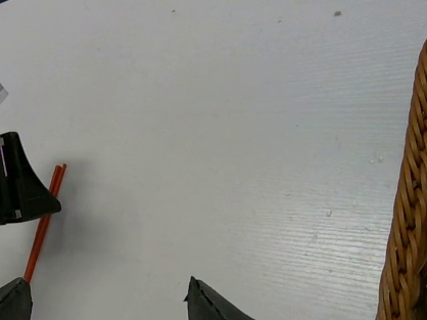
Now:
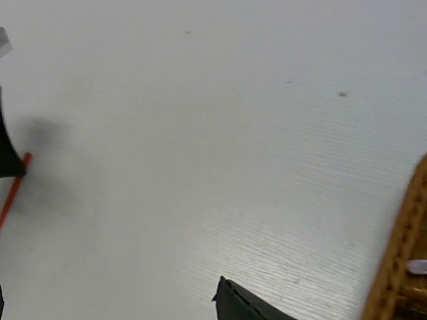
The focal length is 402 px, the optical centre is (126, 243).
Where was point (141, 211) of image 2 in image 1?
[162, 189]
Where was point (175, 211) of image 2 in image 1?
[193, 180]
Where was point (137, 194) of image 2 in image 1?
[155, 175]
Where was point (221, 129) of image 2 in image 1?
[221, 89]
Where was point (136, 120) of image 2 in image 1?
[141, 107]
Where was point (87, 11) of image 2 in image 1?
[80, 26]
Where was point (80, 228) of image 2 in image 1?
[110, 221]
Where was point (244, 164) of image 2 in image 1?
[251, 114]
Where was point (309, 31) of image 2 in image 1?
out of view
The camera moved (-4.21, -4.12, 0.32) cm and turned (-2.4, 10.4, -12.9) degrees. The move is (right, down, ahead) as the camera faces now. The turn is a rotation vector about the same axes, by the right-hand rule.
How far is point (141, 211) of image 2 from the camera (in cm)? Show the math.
Match in image 1: (162, 189)
Lens distortion: small
Corrected for the turn = (162, 189) rotated by (2.4, -10.4, 12.9) degrees = (103, 173)
Disparity in x = 103 - 141 = -38 px
Pixels from centre = 103 - 126 = -23 px
Depth = (focal length * move right - pixels from centre * move ahead) / disparity = (402 * (-4.21) - (-23) * 0.32) / (-38) = (-1692.42 - (-7.36)) / (-38) = -1685.06 / (-38) = 44.3 cm
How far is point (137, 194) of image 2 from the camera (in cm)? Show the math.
Match in image 1: (155, 175)
Lens distortion: small
Corrected for the turn = (155, 175) rotated by (2.4, -10.4, 12.9) degrees = (99, 158)
Disparity in x = 99 - 137 = -38 px
Pixels from centre = 99 - 126 = -27 px
Depth = (focal length * move right - pixels from centre * move ahead) / disparity = (402 * (-4.21) - (-27) * 0.32) / (-38) = (-1692.42 - (-8.64)) / (-38) = -1683.78 / (-38) = 44.3 cm
